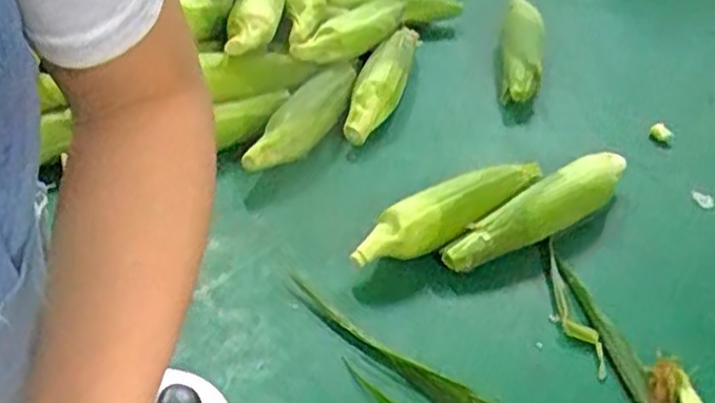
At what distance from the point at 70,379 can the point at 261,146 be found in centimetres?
52.2

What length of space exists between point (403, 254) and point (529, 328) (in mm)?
133

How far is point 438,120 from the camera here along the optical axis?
40.12 inches

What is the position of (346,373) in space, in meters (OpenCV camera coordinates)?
(-0.009, 0.144, 0.636)

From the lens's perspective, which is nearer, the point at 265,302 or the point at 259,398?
the point at 259,398

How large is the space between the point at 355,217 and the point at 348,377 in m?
0.190

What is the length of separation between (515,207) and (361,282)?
0.174 m

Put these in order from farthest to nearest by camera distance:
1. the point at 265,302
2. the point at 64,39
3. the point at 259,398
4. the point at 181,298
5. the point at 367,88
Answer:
1. the point at 367,88
2. the point at 265,302
3. the point at 259,398
4. the point at 181,298
5. the point at 64,39

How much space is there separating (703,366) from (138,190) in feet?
1.824

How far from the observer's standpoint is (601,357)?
0.663m

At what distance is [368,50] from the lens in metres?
0.985

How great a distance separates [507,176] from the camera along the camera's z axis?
786mm

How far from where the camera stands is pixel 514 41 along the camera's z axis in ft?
3.601

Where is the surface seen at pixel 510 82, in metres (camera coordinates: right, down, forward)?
(0.199, -0.154, 0.987)

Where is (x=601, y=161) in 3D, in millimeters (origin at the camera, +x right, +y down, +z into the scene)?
(260, -42, 810)

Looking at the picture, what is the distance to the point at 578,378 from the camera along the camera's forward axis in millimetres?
648

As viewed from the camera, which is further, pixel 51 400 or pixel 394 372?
pixel 394 372

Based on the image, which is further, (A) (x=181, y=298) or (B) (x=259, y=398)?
(B) (x=259, y=398)

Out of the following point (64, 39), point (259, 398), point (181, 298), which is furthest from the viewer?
point (259, 398)

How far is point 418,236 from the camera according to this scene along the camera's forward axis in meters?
0.722

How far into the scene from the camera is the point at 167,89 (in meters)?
0.358

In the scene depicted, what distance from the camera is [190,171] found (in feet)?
1.142

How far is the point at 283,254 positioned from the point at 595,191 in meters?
0.323
